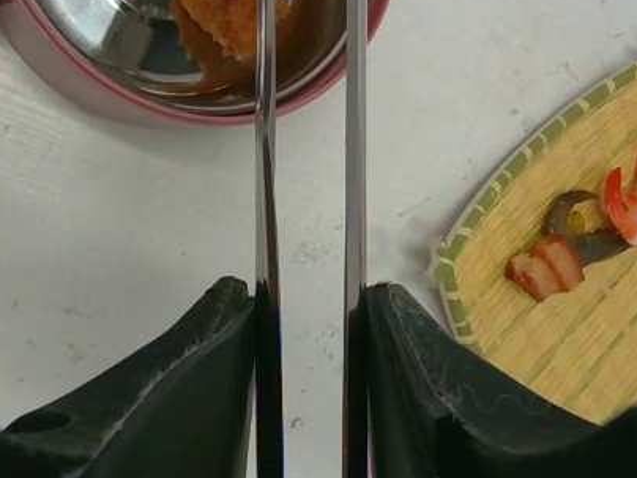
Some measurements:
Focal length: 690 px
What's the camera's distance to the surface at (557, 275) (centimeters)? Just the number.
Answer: 37.2
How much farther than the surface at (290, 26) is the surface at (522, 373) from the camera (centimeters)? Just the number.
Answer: 10.7
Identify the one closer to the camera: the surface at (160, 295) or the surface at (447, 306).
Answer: surface at (160, 295)
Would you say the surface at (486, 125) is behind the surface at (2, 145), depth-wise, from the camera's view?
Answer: yes
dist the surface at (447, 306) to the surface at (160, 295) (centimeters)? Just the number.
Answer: 14.3
